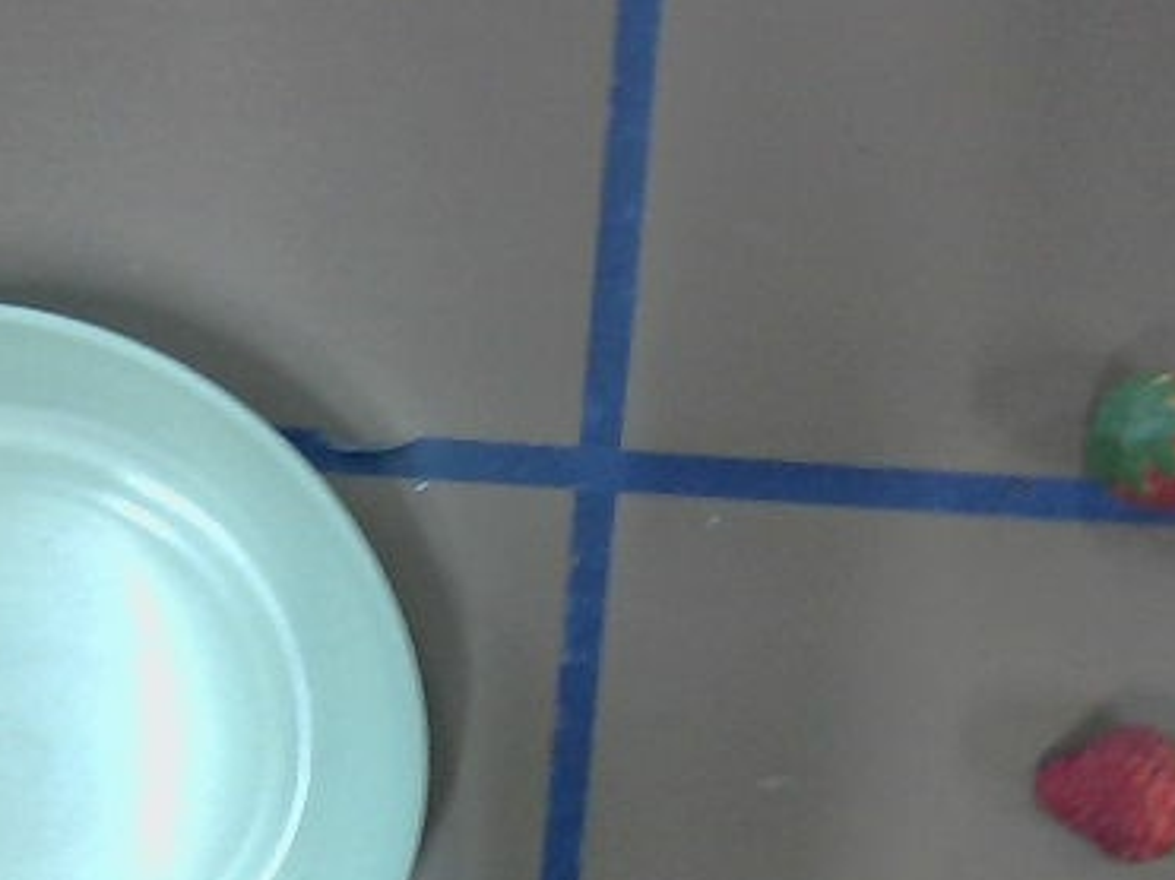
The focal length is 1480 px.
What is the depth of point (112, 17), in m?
0.313
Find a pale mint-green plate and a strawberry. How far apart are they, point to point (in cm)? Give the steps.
Pale mint-green plate: pixel (20, 713), depth ≈ 34.1 cm
Strawberry: pixel (1125, 789), depth ≈ 34.4 cm
Offset in the image plane ≈ 25.6 cm
Depth offset = 34.4 − 34.1 = 0.3 cm
Straight-line distance = √(offset in the image plane² + depth offset²) = √(25.6² + 0.3²) = 25.6 cm
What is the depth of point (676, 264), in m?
0.332
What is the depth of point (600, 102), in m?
0.323
